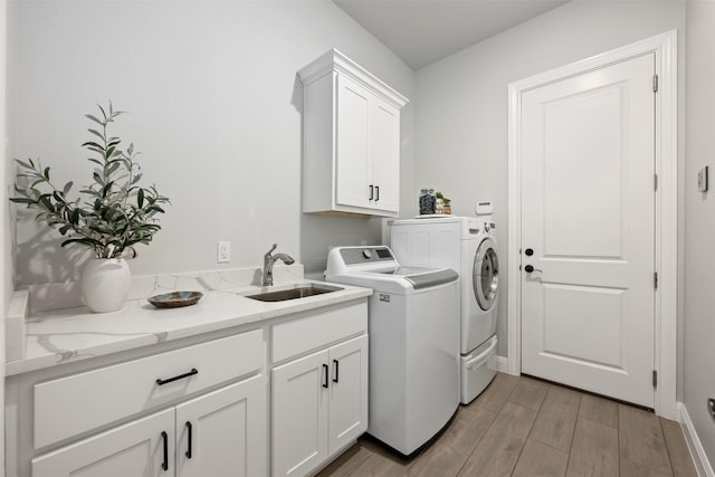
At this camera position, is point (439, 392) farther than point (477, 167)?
No

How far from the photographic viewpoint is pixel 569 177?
87.9 inches

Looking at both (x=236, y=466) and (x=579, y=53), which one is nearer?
(x=236, y=466)

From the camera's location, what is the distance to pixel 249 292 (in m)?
1.58

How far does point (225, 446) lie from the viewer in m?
1.03

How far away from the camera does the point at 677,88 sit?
1.83m

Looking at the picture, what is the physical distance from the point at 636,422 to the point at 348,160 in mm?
2364

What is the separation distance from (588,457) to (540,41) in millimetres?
2815

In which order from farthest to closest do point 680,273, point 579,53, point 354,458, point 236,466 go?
point 579,53, point 680,273, point 354,458, point 236,466

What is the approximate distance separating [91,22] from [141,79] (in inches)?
9.4

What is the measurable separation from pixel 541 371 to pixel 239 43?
10.00ft

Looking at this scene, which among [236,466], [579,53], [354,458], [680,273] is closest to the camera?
[236,466]

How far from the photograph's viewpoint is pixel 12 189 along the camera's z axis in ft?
3.27

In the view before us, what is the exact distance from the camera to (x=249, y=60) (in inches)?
68.6

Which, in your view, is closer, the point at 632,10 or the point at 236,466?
the point at 236,466

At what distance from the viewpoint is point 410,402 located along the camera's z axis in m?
1.50

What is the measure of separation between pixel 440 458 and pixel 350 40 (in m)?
2.88

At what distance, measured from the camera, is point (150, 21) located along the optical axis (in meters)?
1.39

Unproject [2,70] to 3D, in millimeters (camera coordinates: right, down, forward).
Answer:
(-771, -364, 654)

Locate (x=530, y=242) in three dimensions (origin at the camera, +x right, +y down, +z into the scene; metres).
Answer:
(1.37, 0.04, 2.40)

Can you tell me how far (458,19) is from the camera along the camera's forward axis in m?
2.43

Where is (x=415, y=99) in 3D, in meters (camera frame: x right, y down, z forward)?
(0.60, -1.45, 3.15)

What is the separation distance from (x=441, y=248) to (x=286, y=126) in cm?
131
